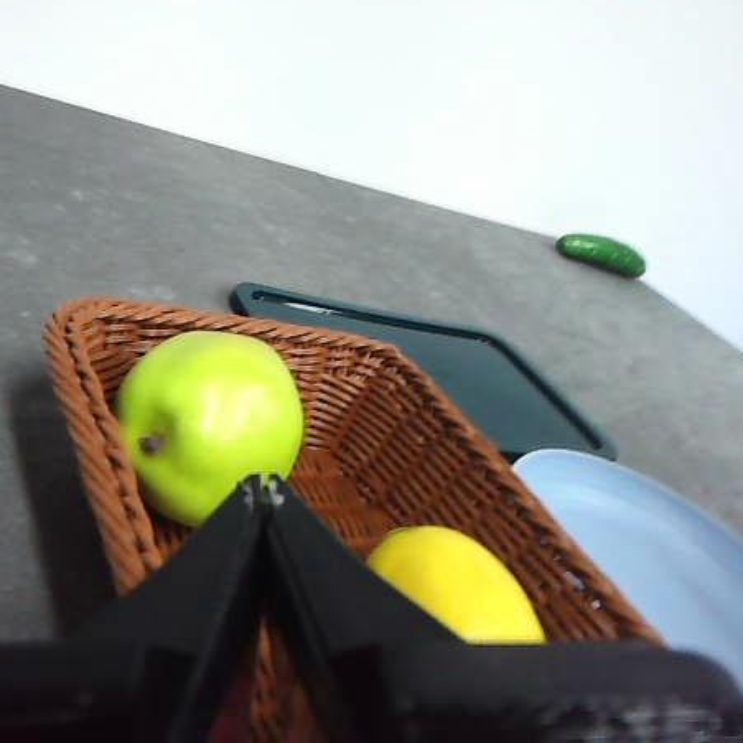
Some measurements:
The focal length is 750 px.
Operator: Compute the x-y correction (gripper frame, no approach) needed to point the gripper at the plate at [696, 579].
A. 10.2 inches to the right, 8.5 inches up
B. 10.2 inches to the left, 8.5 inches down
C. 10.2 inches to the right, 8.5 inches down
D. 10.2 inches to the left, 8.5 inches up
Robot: C
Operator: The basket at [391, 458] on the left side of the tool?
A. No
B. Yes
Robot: A
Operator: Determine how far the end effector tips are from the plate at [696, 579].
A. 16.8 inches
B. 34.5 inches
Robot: A
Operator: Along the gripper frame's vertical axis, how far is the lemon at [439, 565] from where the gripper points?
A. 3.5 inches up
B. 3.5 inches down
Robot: B
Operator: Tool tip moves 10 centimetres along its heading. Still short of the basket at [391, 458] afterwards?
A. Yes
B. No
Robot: A
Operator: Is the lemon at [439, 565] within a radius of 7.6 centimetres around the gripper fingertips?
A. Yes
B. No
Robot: B
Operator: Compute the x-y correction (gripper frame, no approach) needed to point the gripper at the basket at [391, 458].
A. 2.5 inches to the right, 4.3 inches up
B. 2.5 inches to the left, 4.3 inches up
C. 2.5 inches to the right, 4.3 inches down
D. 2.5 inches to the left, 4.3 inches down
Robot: C
